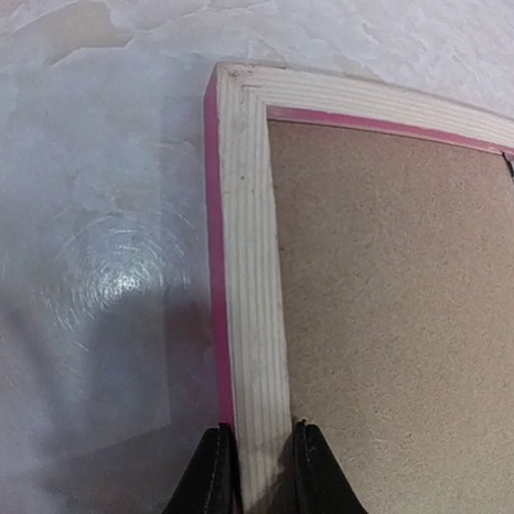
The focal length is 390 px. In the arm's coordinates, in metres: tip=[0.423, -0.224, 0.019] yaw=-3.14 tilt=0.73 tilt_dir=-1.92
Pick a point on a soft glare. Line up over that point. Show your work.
Soft glare: at (124, 276)
Spot straight below the gripper: (260, 442)
Error right in the picture ~ -0.035 m
Error up in the picture ~ 0.045 m
Picture right, in the arm's axes = (cos(yaw), sin(yaw)) = (cos(-3.14), sin(-3.14)) = (-1.000, -0.002)
Picture up, in the arm's axes = (-sin(yaw), cos(yaw)) = (0.002, -1.000)
Move = error right * picture right + error up * picture up = -0.035 * (-1.000, -0.002) + 0.045 * (0.002, -1.000) = (0.035, -0.045) m
Target = tip + move = (0.423, -0.224) + (0.035, -0.045) = (0.458, -0.269) m
Length of the move = sqrt(0.035**2 + (-0.045)**2) = 0.057 m
Lined up already (within 0.02 m)? 0.057 >= 0.02, so no
